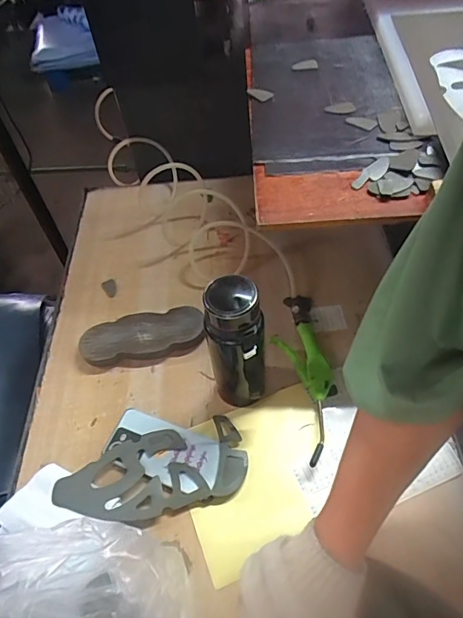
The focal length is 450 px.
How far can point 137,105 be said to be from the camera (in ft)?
2.913

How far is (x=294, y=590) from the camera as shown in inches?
14.28

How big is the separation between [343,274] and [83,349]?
18.85 inches

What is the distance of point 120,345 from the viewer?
2.349 ft

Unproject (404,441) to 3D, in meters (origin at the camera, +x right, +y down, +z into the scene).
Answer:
(0.154, 0.118, 0.398)

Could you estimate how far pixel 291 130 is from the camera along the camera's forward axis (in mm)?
627

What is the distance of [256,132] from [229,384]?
0.368 meters

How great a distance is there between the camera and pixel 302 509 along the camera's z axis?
1.897 ft

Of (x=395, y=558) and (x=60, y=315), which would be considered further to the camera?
(x=60, y=315)

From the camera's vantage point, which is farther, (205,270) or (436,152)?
(205,270)

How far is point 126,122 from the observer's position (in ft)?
3.065

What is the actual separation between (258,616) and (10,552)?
0.730 feet

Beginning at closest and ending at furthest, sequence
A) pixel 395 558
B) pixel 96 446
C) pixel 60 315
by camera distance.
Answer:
pixel 395 558 → pixel 96 446 → pixel 60 315

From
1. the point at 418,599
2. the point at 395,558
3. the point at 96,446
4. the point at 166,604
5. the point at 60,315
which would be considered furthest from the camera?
the point at 60,315

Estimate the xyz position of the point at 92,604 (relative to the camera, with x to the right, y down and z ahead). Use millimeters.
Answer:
(-124, 262, 398)

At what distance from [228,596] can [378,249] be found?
0.629 m

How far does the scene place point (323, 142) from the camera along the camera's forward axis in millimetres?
604

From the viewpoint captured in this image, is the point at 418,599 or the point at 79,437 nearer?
the point at 418,599

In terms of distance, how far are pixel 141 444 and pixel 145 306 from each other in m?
0.247

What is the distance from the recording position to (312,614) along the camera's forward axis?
1.152ft

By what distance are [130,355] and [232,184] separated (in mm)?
483

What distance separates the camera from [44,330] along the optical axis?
112.8cm

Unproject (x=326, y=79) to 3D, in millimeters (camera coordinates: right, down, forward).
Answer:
(153, -368, 720)
